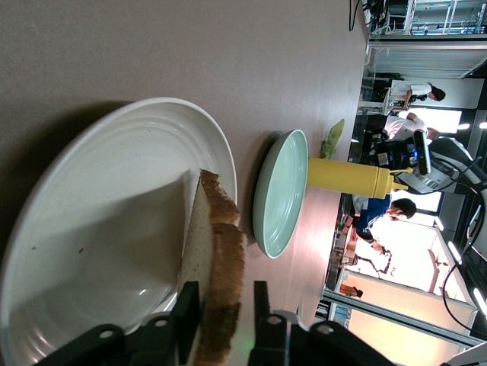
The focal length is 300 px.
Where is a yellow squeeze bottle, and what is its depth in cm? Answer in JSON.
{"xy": [346, 176], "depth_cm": 59.9}
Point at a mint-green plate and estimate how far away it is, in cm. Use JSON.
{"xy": [278, 194], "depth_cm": 48.9}
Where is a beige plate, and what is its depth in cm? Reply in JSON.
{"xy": [90, 222], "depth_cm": 16.8}
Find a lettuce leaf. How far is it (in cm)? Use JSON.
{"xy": [332, 139], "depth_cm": 77.5}
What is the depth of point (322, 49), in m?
0.590
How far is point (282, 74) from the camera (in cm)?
41.8
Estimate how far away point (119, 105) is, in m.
0.178
